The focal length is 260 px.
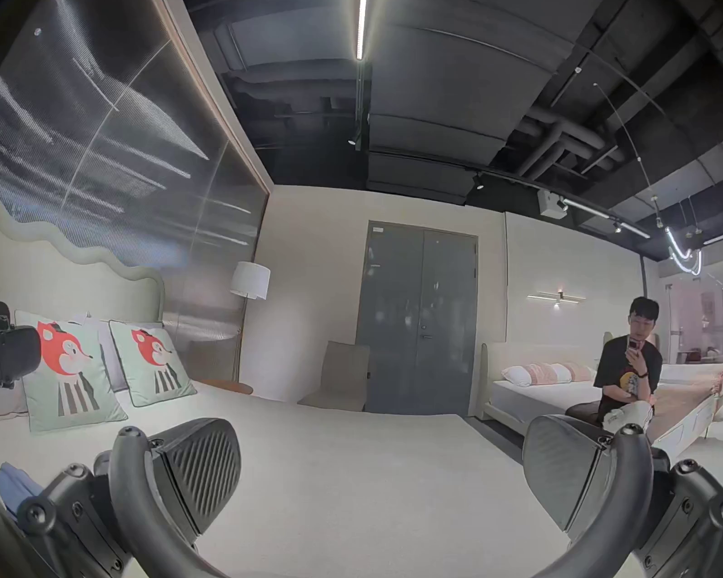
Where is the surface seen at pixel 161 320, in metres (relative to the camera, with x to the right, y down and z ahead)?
(-1.358, 0.204, 1.413)

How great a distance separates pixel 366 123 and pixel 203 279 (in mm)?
2064

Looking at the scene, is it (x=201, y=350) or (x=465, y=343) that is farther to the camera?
(x=465, y=343)

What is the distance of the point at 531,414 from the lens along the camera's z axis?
5.501 ft

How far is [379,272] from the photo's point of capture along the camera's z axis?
9.997 ft

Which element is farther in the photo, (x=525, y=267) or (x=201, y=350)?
(x=525, y=267)

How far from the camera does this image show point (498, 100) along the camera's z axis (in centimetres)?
148.8

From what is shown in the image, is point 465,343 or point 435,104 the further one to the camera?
point 465,343

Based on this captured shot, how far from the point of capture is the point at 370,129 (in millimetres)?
2157

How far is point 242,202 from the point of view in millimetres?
2593

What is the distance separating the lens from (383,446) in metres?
0.860

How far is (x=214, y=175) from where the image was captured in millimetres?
1953

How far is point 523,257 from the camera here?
3056 millimetres

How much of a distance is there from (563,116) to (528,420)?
3.435 meters

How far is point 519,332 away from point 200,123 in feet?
13.333

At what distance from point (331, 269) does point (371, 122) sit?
1681mm

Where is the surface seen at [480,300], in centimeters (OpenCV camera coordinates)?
(146.8, 14.4, 297.8)

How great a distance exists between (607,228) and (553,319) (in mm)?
2164

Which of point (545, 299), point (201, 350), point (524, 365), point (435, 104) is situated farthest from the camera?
point (545, 299)

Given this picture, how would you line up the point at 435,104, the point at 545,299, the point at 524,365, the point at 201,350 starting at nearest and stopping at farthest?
the point at 435,104, the point at 201,350, the point at 524,365, the point at 545,299

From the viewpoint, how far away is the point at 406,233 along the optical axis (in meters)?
3.133

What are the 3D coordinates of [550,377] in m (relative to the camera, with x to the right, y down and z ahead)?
(2.051, 0.968, 2.200)

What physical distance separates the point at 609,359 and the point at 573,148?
118.45 inches
